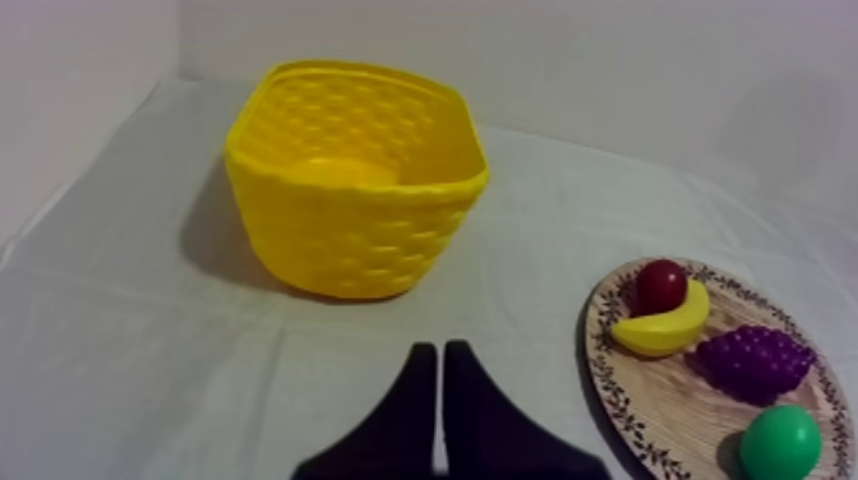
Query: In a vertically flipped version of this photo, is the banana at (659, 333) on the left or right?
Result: right
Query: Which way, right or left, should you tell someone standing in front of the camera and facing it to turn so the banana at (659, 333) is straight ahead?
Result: left
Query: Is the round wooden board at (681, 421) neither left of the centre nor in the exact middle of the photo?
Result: yes
